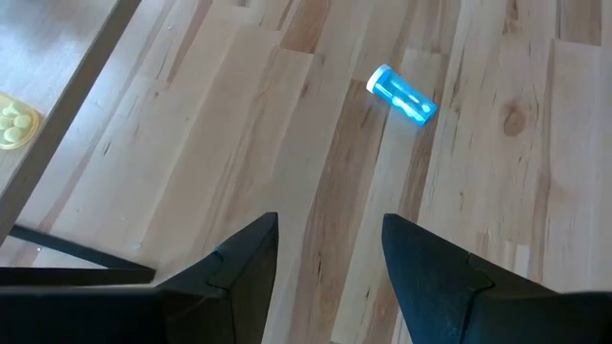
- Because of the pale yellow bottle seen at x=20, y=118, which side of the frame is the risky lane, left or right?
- left
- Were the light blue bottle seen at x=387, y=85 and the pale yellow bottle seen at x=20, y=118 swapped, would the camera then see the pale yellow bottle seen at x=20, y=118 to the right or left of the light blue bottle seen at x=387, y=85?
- right
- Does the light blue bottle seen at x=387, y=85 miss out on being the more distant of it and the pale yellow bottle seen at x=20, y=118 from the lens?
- no
